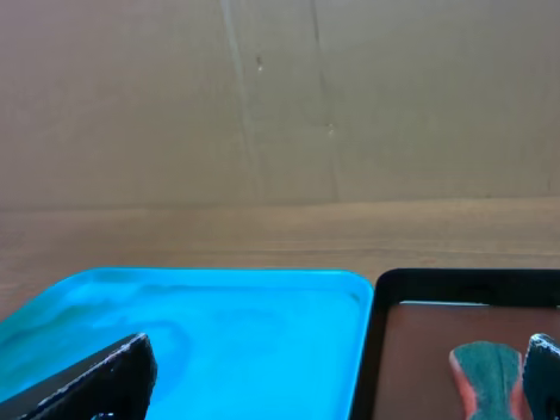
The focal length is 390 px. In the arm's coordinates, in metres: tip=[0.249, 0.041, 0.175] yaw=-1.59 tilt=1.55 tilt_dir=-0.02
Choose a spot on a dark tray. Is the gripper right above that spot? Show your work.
Dark tray: pixel (553, 291)
Spot straight below the gripper: below the image
Offset right in the image ≈ 0.178 m
Offset up in the image ≈ 0.215 m
Image right, in the arm's axes = (cos(yaw), sin(yaw)) = (cos(-1.59), sin(-1.59)) = (-0.019, -1.000)
Image up, in the arm's axes = (-sin(yaw), cos(yaw)) = (1.000, -0.019)
Move = offset right * image right + offset up * image up = 0.178 * (-0.019, -1.000) + 0.215 * (1.000, -0.019) = (0.212, -0.182) m
Goal = tip + move = (0.249, 0.041) + (0.212, -0.182) = (0.461, -0.141) m
Distance to move = sqrt(0.212^2 + (-0.182)^2) = 0.279 m
Lined up (within 0.02 m)? 0.279 >= 0.02, so no
